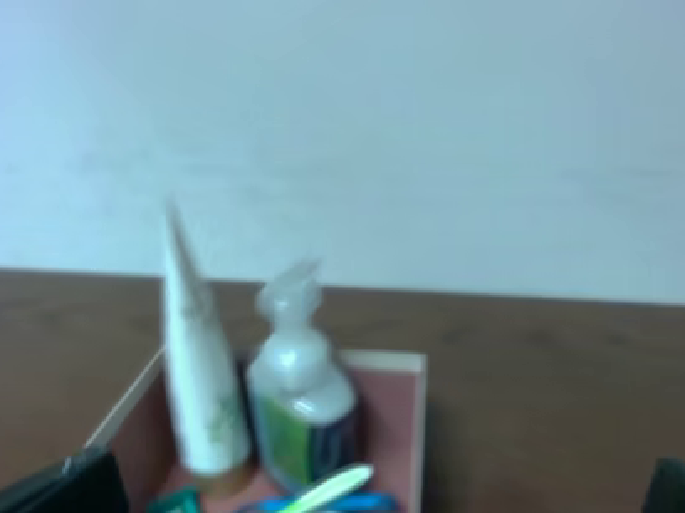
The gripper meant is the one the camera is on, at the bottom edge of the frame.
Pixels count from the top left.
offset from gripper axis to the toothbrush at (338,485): Left 24mm, down 172mm
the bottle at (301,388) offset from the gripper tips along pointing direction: 198mm
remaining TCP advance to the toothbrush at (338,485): 185mm
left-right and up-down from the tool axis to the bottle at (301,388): Left 45mm, down 110mm
